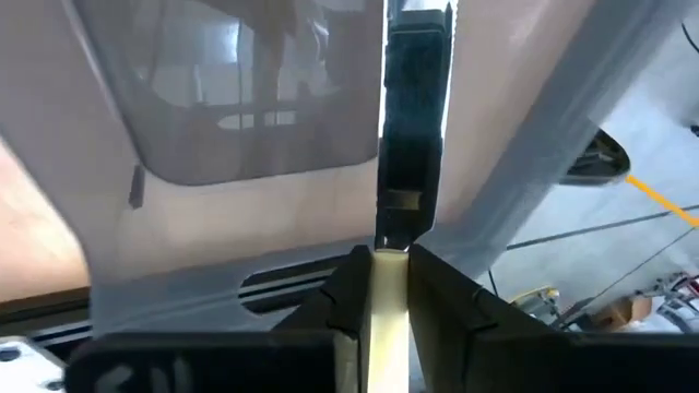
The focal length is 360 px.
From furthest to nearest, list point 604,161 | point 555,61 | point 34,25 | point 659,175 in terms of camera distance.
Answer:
point 659,175
point 604,161
point 555,61
point 34,25

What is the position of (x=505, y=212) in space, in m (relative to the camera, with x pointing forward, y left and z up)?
(0.268, -0.116, -0.010)

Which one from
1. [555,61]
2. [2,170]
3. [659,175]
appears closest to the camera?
[2,170]

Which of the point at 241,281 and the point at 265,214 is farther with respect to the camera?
the point at 241,281

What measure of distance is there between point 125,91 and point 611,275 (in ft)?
17.325

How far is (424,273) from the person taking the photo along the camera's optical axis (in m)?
0.084

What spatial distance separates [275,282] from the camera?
24.7 centimetres

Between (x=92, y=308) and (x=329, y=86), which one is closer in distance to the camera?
(x=329, y=86)

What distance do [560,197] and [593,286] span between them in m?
2.880

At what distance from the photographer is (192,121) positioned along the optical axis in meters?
0.143

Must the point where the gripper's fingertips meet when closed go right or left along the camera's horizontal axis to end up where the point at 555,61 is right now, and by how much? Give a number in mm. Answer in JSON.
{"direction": "right", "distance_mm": 94}

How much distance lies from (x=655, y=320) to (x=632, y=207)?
341.4 centimetres

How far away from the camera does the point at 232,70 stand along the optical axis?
13.3 centimetres

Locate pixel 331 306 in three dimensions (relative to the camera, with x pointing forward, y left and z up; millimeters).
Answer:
(66, 4, -20)

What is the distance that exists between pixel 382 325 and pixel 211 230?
0.441 feet

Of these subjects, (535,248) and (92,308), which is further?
(535,248)

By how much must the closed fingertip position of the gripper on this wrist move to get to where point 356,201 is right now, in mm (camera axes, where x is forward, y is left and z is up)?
(108, 7, 17)

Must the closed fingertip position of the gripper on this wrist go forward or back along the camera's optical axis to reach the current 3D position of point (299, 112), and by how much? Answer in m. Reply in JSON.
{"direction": "forward", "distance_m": 0.048}

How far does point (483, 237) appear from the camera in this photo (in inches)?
11.26

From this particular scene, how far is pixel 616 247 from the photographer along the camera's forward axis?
11.293ft

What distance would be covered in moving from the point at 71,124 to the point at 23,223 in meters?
0.063

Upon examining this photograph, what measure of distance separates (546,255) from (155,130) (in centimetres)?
338.7

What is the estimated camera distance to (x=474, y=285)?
0.076m

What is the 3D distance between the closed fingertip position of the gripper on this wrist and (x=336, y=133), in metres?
0.083

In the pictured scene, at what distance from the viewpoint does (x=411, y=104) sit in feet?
0.284

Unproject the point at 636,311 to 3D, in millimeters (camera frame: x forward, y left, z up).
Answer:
(5010, -4063, -1611)

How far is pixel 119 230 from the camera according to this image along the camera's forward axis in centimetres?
17.7
